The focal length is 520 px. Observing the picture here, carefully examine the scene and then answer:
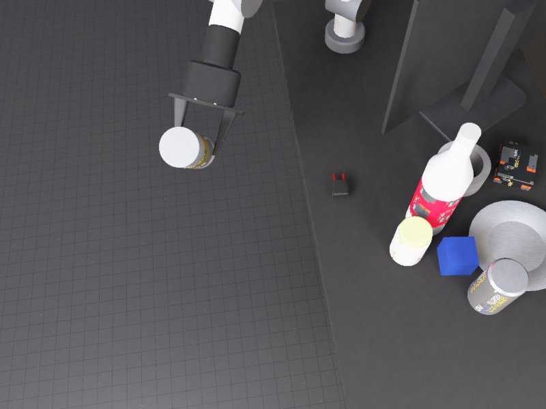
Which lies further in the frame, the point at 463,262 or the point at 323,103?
the point at 323,103

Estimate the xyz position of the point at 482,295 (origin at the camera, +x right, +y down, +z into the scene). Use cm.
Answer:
(35.7, 15.5, 88.1)

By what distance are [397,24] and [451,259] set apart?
63.0 cm

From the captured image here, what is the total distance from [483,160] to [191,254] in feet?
3.22

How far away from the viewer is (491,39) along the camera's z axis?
0.95 metres

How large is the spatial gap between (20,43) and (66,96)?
37.1 cm

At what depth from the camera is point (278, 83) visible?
1989 millimetres

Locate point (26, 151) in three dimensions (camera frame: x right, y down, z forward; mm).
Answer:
(-903, -194, 1895)

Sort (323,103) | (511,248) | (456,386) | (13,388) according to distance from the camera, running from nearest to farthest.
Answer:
(456,386) < (511,248) < (323,103) < (13,388)

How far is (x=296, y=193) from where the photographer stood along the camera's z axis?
1.77 meters

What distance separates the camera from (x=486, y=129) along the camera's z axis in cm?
110.6

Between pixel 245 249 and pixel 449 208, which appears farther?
pixel 245 249

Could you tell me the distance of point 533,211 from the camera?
39.66 inches

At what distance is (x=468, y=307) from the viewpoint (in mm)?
941

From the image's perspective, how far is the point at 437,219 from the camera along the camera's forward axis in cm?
93.6

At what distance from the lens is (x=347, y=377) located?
89.5cm

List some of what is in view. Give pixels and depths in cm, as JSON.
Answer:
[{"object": "block", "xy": [457, 255], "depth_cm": 92.9}, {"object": "bottle", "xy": [446, 180], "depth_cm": 83.1}, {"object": "monitor", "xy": [458, 56], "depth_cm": 93.6}, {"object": "jar", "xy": [411, 240], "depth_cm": 89.6}]

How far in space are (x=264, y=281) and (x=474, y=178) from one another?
2.657 feet
